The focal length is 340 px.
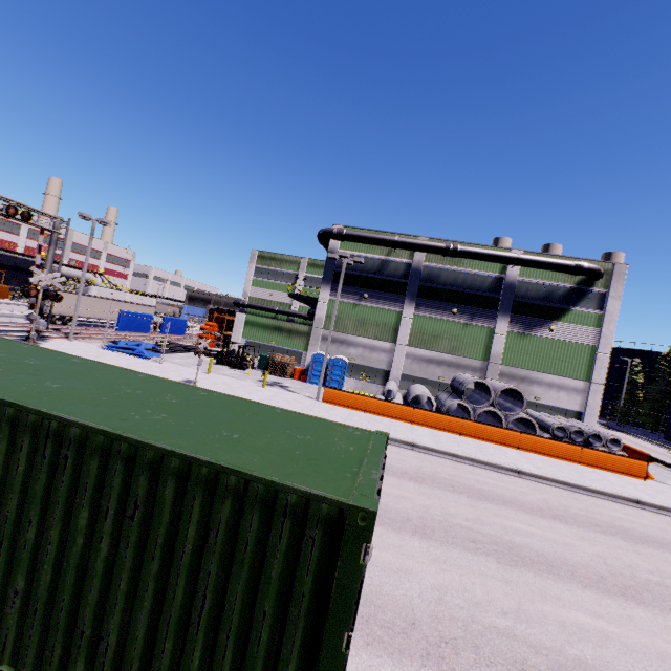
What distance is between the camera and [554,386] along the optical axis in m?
28.2

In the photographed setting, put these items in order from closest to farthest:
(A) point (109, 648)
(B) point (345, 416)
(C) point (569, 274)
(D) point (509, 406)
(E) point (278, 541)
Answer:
(E) point (278, 541) < (A) point (109, 648) < (B) point (345, 416) < (D) point (509, 406) < (C) point (569, 274)

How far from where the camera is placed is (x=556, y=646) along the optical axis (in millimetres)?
6141

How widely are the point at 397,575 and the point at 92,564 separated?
6.43 metres

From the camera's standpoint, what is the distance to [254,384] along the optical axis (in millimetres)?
23969

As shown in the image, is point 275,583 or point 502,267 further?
point 502,267

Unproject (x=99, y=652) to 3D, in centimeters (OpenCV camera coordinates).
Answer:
(-193, 259, 274)

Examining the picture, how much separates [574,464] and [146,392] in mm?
22833

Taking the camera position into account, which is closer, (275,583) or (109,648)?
(275,583)

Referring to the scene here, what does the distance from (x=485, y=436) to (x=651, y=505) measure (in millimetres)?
7479

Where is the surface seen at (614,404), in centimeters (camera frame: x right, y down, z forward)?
(4614, 1134, 5541)

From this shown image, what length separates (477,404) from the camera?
24.0m

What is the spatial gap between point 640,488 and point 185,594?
22.8 meters

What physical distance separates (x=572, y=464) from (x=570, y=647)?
625 inches

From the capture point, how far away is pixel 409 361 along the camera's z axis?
30422 mm

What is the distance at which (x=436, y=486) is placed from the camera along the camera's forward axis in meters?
12.5

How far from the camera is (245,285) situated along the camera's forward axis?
50719 mm

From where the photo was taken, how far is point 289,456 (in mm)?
3055

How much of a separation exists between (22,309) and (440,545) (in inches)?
2280

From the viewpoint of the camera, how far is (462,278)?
29984 millimetres

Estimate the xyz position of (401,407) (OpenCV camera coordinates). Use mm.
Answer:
(4178, 4579, 21391)

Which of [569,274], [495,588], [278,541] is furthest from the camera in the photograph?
[569,274]

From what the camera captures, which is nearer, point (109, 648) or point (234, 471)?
point (234, 471)
